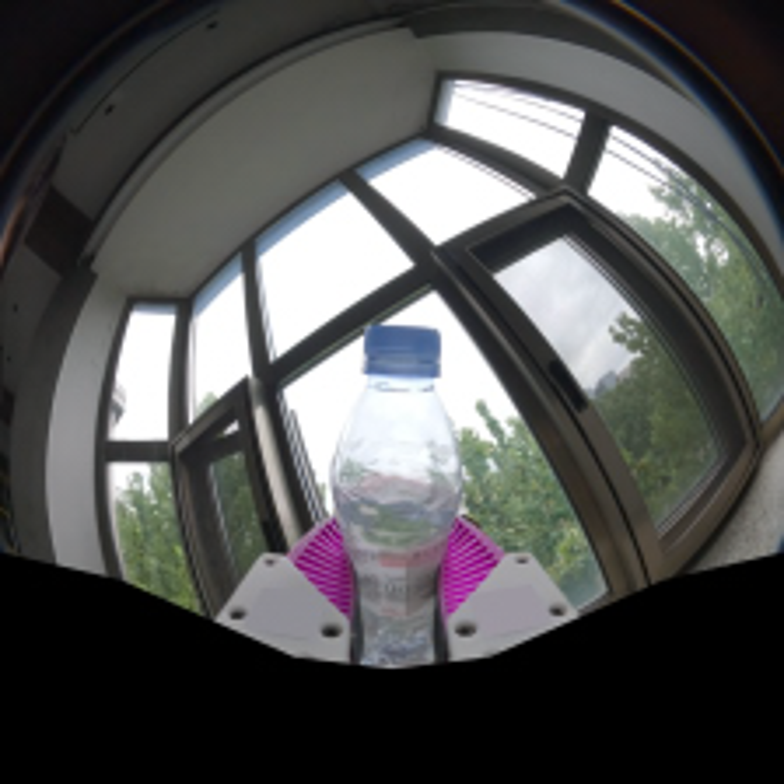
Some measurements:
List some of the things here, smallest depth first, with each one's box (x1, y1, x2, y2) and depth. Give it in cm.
- window: [497, 238, 718, 525], 61.8 cm
- window: [284, 294, 606, 606], 65.7 cm
- green tree: [458, 399, 602, 606], 65.7 cm
- window: [210, 452, 270, 581], 97.0 cm
- window: [360, 140, 532, 245], 112.1 cm
- window: [108, 304, 175, 441], 114.1 cm
- window: [256, 186, 410, 357], 124.4 cm
- window: [189, 259, 252, 420], 132.9 cm

